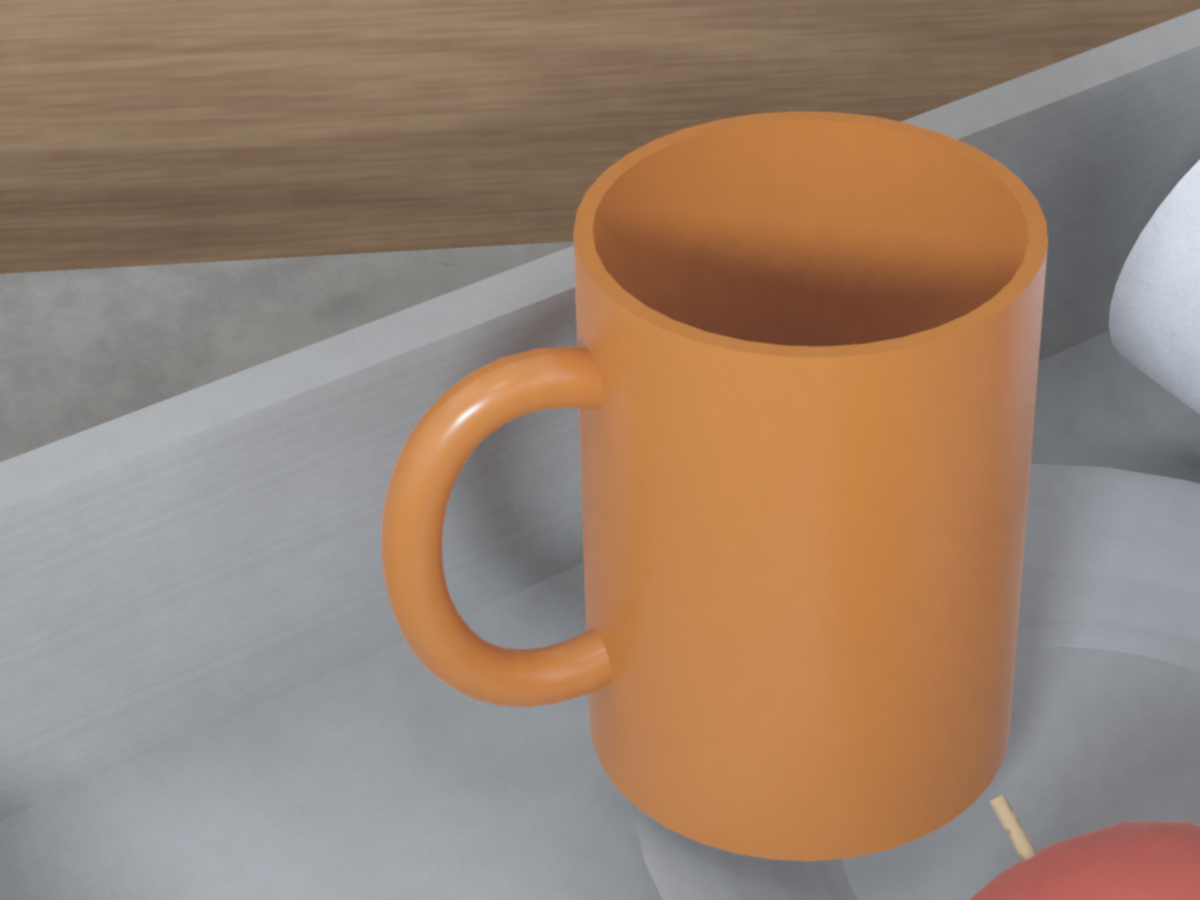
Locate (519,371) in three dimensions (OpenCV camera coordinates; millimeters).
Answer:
(-13, -12, 463)

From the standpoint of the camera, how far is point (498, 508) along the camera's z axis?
0.565m

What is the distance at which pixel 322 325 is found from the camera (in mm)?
650

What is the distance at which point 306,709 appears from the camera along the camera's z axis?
21.86 inches

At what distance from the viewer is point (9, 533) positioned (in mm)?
490

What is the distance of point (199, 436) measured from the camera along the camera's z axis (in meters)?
0.504

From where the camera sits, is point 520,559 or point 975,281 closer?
point 975,281

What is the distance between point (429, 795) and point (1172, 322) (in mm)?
173

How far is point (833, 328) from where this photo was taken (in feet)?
1.714

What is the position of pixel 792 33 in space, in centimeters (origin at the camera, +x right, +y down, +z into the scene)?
(5.9, -12.7, 89.8)

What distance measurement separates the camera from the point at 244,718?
55.2 cm

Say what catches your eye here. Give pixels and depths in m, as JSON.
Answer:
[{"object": "mug", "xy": [774, 481], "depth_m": 0.454}]

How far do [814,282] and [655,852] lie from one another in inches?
4.07

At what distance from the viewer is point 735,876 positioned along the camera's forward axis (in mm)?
511

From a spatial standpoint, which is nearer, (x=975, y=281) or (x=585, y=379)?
(x=585, y=379)

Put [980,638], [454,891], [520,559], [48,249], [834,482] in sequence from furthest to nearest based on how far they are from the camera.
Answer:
[48,249] → [520,559] → [454,891] → [980,638] → [834,482]

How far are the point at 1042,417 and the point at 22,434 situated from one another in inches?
8.55

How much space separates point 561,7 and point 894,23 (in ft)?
0.343
